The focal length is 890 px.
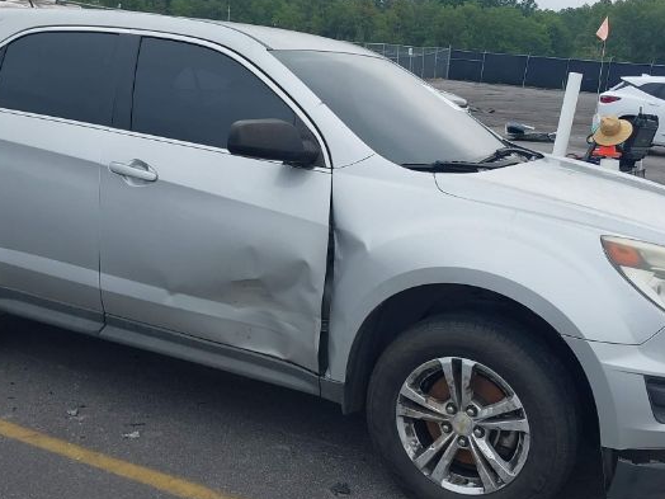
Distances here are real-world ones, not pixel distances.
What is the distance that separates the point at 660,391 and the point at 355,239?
1259 mm

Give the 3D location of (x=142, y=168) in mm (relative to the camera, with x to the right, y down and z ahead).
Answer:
(-851, -365, 4007)

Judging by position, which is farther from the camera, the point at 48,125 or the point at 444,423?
the point at 48,125

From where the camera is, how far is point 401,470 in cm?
356

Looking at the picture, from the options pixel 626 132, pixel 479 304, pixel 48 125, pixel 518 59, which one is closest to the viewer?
pixel 479 304

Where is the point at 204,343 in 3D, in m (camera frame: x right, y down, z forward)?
(-0.57, 0.42, 3.98)

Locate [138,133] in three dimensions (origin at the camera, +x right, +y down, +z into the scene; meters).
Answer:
(-0.89, -0.53, 4.10)

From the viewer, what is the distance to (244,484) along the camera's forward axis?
3.72 m

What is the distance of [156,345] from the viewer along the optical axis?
4148 mm

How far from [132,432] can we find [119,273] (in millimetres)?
740

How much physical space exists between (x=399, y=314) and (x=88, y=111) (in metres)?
1.81

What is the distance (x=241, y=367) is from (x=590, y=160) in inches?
211

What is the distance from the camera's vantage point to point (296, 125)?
3.81m

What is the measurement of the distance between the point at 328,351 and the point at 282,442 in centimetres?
69

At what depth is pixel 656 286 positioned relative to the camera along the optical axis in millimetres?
3195

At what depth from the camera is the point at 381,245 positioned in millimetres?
3489

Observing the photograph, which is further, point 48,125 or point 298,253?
point 48,125

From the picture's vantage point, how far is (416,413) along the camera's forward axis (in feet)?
11.5

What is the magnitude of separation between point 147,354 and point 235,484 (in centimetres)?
165

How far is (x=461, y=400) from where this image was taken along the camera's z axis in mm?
3400

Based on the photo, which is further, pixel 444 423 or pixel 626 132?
pixel 626 132

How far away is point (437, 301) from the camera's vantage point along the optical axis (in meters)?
3.57

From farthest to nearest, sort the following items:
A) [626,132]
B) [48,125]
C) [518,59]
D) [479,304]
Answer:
[518,59] > [626,132] > [48,125] > [479,304]
